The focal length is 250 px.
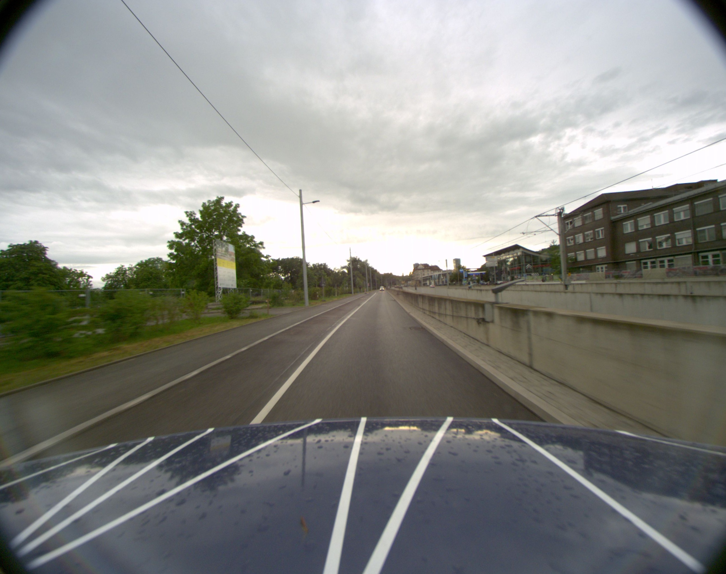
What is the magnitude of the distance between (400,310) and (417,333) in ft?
27.1

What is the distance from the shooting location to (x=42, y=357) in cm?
672

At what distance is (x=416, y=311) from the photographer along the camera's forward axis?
14.7 meters

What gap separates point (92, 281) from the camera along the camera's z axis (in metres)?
71.8

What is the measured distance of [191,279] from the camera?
3584 cm

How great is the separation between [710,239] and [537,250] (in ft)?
140

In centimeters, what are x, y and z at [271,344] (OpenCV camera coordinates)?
(-286, 168, 784)

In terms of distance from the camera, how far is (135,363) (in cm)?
614

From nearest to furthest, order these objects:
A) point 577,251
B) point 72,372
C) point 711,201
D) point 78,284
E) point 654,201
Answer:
1. point 72,372
2. point 711,201
3. point 654,201
4. point 577,251
5. point 78,284

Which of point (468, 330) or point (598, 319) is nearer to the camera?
point (468, 330)

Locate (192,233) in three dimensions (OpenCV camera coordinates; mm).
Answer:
(-25289, -8358, 37530)

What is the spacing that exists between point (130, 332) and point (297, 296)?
1768cm

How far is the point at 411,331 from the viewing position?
30.8 ft

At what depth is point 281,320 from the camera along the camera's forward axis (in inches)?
530

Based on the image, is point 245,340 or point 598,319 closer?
point 245,340

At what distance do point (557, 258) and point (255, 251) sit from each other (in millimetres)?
80946

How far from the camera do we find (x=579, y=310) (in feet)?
49.0

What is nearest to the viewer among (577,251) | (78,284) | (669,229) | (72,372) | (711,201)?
(72,372)

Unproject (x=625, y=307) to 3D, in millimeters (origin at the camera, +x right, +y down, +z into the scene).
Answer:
(12415, 833, 12123)

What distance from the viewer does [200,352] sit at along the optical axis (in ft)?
22.8

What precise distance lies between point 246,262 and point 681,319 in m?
39.7

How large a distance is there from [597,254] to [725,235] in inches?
737

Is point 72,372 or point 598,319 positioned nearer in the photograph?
point 72,372
